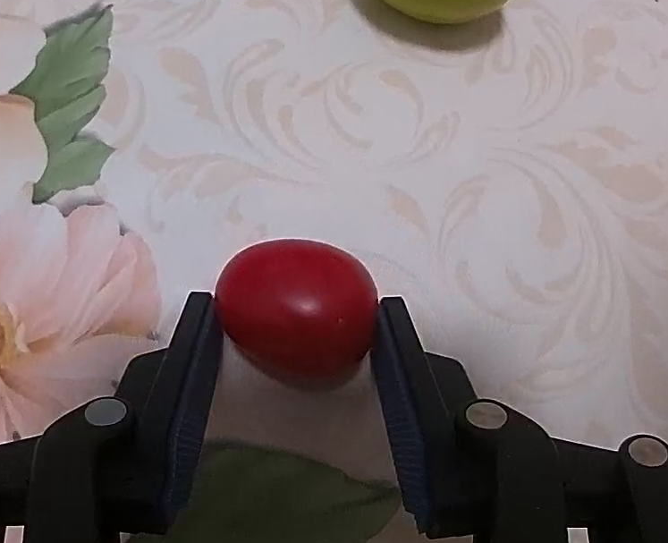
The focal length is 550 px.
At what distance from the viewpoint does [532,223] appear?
14.9 centimetres

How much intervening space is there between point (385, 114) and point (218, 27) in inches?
2.34

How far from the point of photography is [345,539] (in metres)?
0.120

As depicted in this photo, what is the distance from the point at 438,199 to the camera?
5.82 inches

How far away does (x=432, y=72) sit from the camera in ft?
0.526

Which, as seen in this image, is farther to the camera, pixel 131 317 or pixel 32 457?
pixel 131 317

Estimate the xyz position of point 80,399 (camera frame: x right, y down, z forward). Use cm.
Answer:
(-6.0, 3.3, 12.1)

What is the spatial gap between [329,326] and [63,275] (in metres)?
0.070

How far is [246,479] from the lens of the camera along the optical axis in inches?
4.77

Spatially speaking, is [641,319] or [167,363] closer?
[167,363]

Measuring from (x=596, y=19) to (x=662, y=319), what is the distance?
0.378 ft

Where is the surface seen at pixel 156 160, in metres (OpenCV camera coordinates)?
(-0.048, -0.029, 0.141)

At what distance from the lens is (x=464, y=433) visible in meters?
0.081

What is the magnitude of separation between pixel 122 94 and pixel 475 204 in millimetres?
106

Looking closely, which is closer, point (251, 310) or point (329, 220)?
point (251, 310)

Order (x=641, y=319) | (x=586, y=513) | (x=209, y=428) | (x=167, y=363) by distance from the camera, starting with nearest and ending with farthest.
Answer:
(x=586, y=513)
(x=167, y=363)
(x=209, y=428)
(x=641, y=319)

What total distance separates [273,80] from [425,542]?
132 mm

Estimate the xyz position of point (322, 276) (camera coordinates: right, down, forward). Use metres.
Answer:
(-0.002, 0.001, 0.112)

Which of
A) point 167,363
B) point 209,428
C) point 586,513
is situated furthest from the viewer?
point 209,428

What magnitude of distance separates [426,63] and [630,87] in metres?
0.080

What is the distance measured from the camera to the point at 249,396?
0.127 metres

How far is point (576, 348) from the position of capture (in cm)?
13.9

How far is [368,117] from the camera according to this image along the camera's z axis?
0.501 ft
